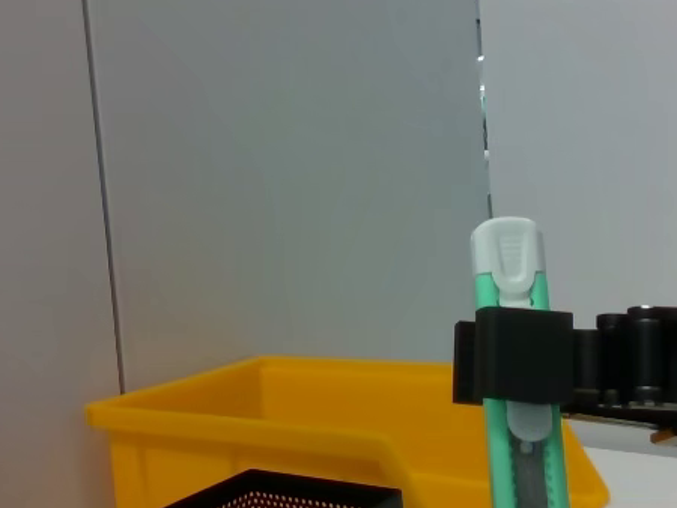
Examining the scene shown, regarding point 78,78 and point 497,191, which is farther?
point 497,191

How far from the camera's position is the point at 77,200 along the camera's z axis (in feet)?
1.542

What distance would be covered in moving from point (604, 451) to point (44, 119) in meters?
0.491

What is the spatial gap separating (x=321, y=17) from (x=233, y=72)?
9.7cm

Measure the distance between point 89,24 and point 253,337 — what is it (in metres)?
0.206

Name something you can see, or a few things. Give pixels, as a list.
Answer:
- art knife (519, 498)
- trash can (346, 421)

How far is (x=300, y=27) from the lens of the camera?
608mm

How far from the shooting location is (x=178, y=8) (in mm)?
528

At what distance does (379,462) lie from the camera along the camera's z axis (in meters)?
0.355

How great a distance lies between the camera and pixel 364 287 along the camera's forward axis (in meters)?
0.651

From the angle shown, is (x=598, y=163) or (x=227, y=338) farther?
(x=598, y=163)

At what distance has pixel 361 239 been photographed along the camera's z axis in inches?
25.63

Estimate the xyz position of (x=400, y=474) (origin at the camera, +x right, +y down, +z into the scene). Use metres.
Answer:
(0.024, 0.084, 0.350)

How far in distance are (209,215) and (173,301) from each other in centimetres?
5.8

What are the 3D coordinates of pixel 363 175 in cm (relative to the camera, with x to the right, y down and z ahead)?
(1.8, -5.6, 65.3)

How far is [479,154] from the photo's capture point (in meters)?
0.776

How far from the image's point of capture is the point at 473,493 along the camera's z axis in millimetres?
471
